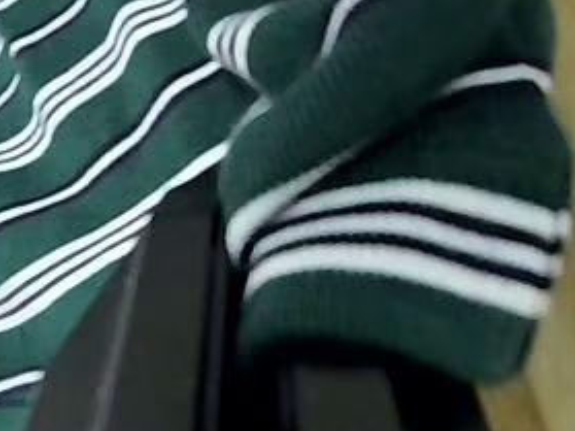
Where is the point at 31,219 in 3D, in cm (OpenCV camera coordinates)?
(-6.6, 0.1, 15.3)

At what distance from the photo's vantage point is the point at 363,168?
6.4 centimetres

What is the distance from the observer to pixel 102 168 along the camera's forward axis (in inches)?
5.71

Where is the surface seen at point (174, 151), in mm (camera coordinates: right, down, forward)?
(-24, -13, 128)

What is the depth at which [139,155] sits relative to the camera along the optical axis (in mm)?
138

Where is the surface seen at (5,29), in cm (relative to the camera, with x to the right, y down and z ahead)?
(-8.4, -5.5, 17.2)

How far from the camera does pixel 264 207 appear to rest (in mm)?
65

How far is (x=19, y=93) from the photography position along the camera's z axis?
0.166 meters

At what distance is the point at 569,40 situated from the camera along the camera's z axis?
0.340 ft

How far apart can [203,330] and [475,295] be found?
0.025m

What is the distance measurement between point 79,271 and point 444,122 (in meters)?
0.102

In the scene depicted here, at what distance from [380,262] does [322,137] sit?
0.046 ft

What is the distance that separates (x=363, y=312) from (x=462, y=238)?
0.037 ft

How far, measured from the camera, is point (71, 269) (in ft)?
0.467

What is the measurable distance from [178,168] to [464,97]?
0.237ft

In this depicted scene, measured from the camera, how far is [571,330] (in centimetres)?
9.7

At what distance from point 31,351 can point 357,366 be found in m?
0.108

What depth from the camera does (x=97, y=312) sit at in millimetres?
61
